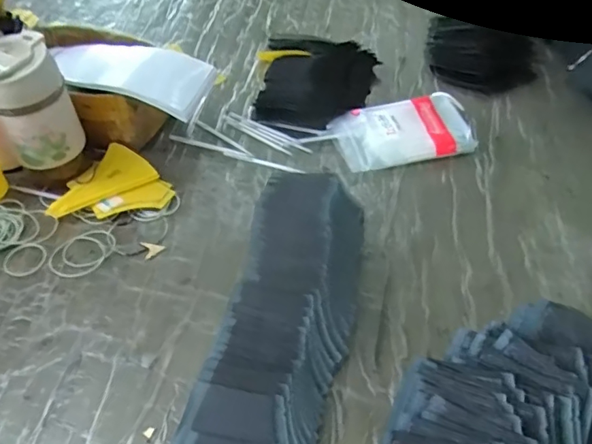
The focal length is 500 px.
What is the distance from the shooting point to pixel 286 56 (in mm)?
728

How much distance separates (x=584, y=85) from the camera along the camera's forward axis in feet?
2.305

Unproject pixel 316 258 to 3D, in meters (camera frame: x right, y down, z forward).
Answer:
(0.019, 0.034, 0.470)

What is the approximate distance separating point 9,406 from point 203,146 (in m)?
0.362

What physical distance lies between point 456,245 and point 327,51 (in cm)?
35.0

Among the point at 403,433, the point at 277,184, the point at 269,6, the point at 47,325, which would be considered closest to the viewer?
the point at 403,433

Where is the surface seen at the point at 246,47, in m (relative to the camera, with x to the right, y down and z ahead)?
(-0.079, -0.280, 0.806)

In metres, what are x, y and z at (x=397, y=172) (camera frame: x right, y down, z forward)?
(0.123, -0.060, 0.610)

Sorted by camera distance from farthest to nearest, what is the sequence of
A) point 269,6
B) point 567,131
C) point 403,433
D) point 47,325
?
point 269,6 > point 567,131 > point 47,325 > point 403,433

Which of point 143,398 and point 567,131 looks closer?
point 143,398

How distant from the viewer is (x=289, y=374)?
418mm

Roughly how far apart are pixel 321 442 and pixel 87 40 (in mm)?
578

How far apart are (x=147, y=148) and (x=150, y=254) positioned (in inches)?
6.94

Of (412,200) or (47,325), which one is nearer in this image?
(47,325)

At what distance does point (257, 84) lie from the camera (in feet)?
2.397

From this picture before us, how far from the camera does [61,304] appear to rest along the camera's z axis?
1.600ft

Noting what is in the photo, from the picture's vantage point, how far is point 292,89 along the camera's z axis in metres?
0.674

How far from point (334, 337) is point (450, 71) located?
0.478 metres

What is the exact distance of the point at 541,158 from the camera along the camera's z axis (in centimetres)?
61.8

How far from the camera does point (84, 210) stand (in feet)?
1.842

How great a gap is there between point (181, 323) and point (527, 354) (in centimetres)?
29.9

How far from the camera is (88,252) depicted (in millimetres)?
526
